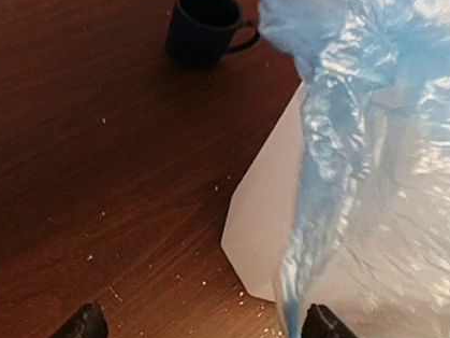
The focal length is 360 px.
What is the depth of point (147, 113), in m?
0.434
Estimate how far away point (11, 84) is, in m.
0.401
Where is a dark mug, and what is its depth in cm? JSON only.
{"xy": [199, 29], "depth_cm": 42.4}
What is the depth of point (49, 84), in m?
0.417
